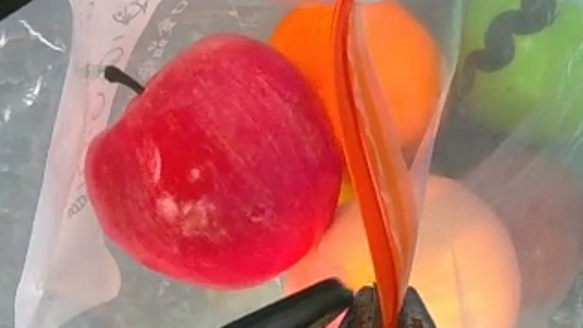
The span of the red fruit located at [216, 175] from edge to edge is 7 cm.
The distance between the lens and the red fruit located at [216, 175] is 21 cm.
